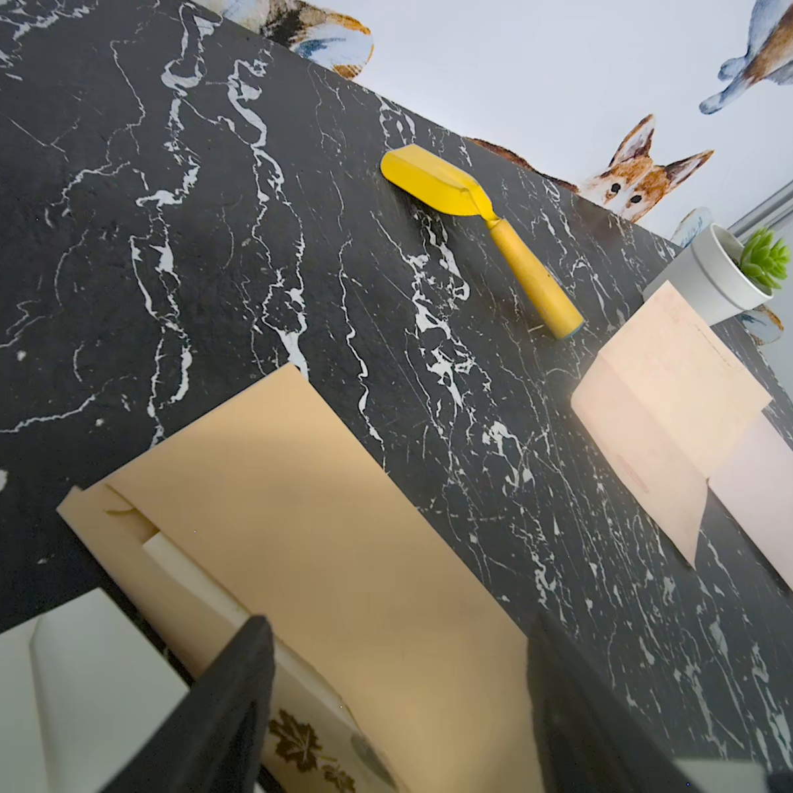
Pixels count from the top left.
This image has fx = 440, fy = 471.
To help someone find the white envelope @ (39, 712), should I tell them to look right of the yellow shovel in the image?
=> no
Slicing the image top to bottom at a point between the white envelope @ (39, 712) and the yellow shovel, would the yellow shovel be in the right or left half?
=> right
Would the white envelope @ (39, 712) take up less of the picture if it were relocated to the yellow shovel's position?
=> yes
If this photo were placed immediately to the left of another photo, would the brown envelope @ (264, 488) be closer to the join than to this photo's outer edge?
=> no
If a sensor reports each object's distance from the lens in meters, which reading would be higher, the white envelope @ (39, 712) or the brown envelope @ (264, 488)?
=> the brown envelope
